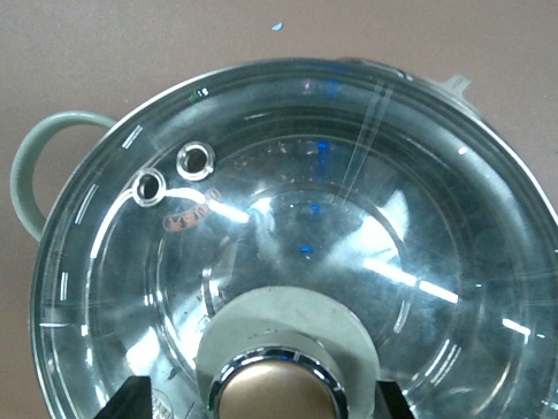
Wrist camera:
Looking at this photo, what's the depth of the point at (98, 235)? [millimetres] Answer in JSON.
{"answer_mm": 204}

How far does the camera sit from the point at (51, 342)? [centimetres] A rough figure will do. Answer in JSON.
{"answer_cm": 20}

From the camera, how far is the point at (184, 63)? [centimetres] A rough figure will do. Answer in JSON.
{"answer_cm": 32}

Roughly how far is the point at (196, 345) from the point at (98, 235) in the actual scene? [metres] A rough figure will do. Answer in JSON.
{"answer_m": 0.08}

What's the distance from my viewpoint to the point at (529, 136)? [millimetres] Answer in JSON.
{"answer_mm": 296}

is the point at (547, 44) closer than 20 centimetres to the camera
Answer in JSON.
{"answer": false}

